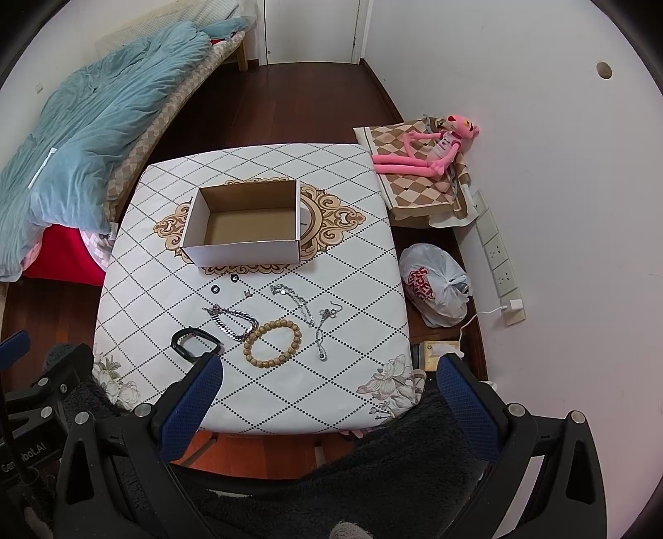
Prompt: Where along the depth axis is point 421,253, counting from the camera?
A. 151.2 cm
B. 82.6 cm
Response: B

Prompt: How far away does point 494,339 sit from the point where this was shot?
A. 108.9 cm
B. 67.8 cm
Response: B

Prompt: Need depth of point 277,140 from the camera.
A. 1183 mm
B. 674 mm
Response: A

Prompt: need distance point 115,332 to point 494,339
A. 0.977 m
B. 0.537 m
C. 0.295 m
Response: A

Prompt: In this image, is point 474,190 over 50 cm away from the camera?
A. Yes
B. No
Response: A

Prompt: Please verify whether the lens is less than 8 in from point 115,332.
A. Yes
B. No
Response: B

